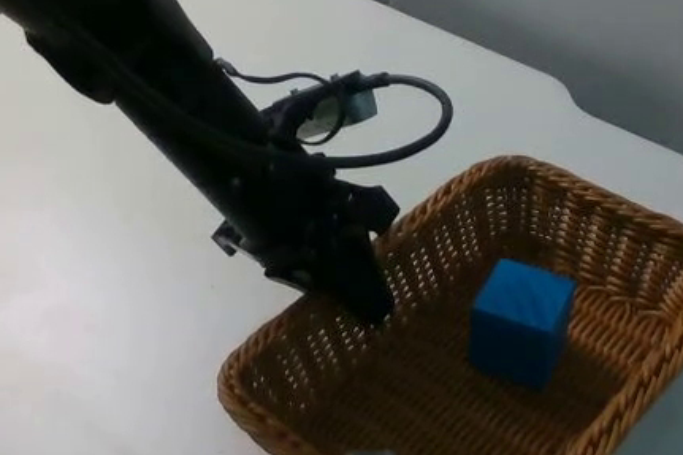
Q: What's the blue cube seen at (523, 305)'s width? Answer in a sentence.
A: The breadth of the blue cube seen at (523, 305) is about 2.3 inches.
